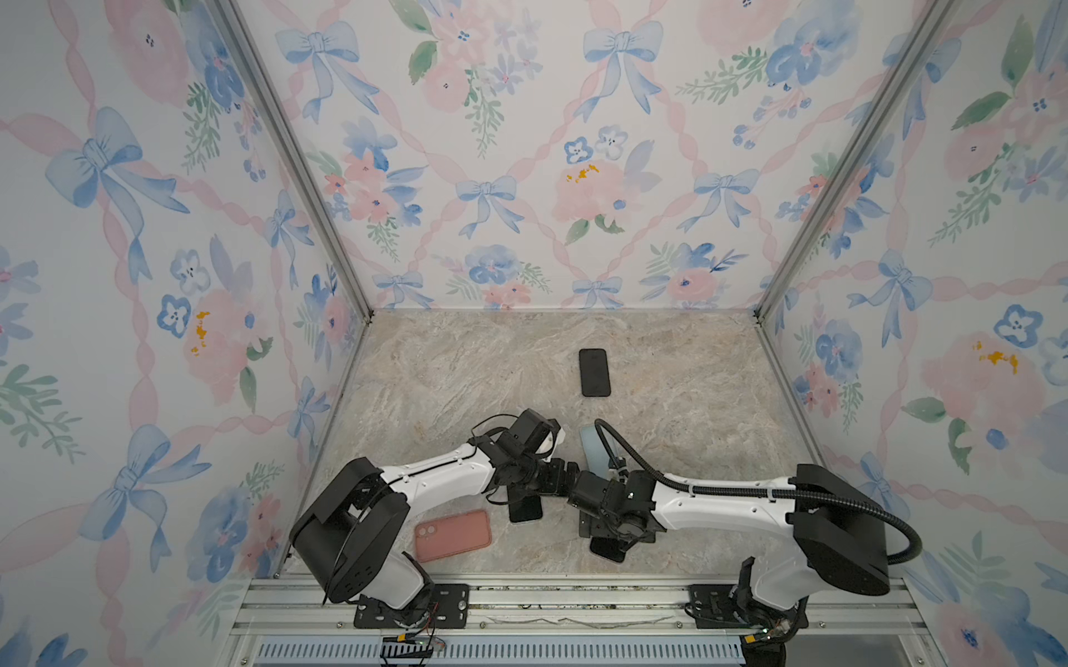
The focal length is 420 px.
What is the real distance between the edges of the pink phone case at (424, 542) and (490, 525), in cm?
13.4
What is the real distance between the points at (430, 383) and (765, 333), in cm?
98.6
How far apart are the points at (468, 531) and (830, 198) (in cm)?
109.2
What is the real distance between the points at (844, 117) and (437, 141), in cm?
84.9
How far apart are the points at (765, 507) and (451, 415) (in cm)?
71.9
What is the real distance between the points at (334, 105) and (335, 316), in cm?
50.4
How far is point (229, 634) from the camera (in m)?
0.733
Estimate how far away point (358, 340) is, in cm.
123.1
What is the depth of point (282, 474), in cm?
86.9
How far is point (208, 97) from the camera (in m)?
0.679
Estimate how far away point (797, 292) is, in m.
1.116
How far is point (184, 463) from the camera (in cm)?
62.6
